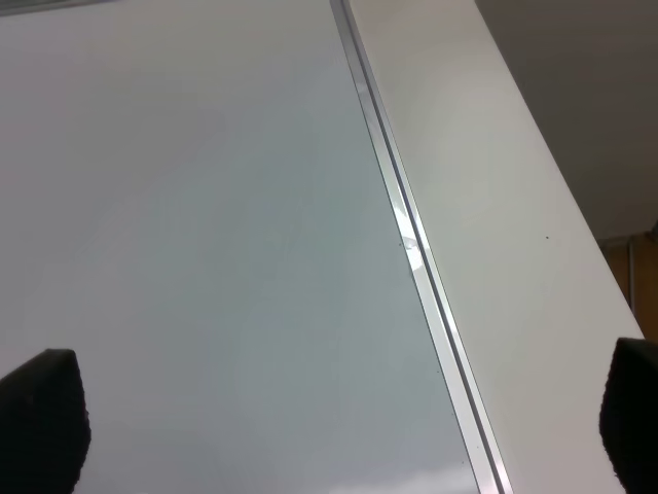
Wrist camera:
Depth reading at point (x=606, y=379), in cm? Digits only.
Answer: 38.0
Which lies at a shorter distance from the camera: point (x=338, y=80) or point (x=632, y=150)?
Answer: point (x=338, y=80)
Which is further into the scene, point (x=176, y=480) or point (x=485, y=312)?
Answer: point (x=485, y=312)
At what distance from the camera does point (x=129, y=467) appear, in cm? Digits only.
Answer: 34.4
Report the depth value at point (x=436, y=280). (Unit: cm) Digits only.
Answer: 42.3
